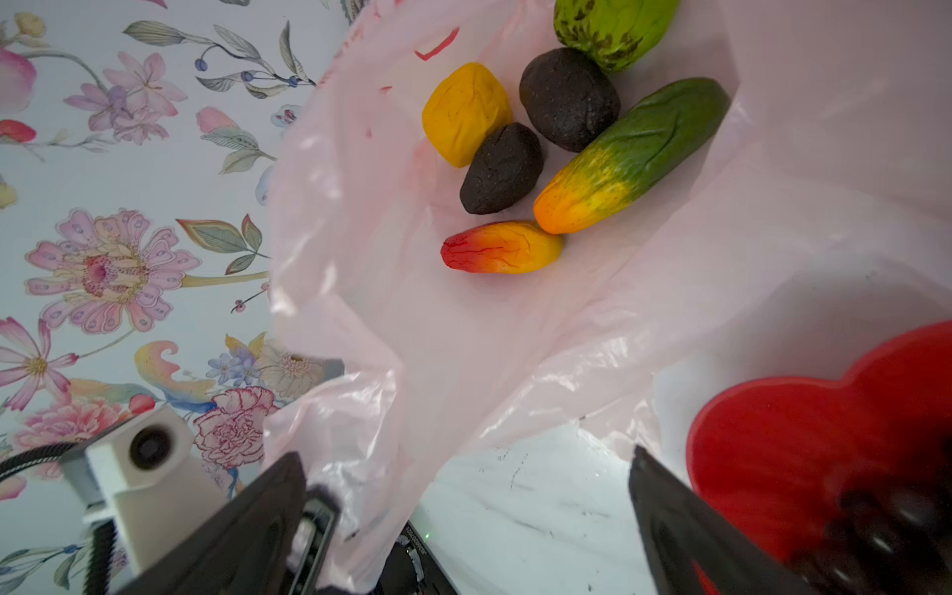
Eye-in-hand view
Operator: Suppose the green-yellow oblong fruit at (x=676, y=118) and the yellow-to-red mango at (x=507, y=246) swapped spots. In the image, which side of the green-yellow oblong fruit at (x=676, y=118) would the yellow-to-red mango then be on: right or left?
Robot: right
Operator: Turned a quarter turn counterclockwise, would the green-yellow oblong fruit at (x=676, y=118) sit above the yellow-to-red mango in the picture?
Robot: yes
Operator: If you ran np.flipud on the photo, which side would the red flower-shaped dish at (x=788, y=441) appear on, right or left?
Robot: right
